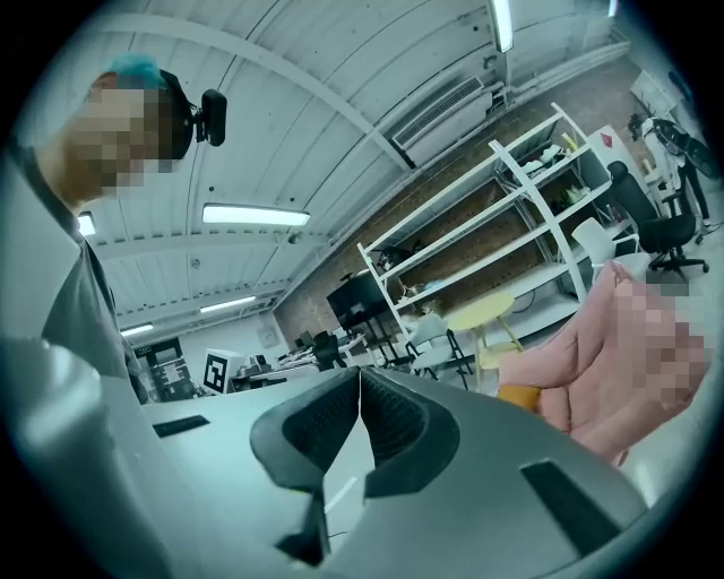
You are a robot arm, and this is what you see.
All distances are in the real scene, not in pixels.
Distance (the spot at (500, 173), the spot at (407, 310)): 2312 millimeters
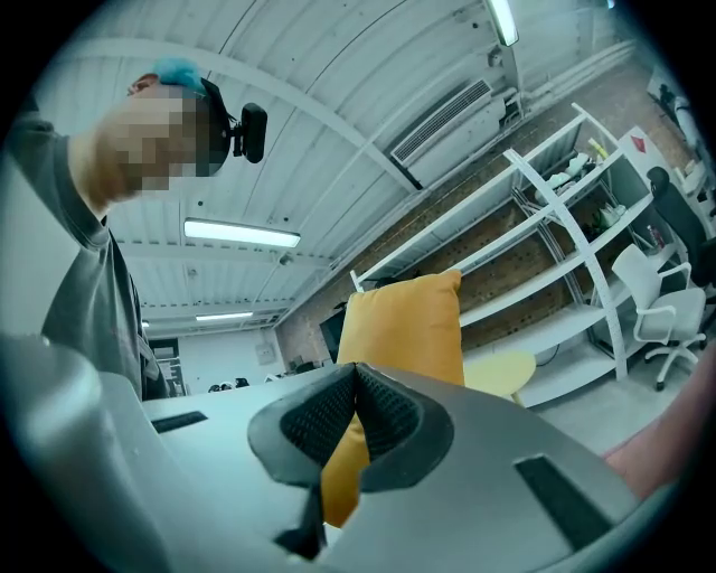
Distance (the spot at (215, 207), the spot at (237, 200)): 261 millimeters
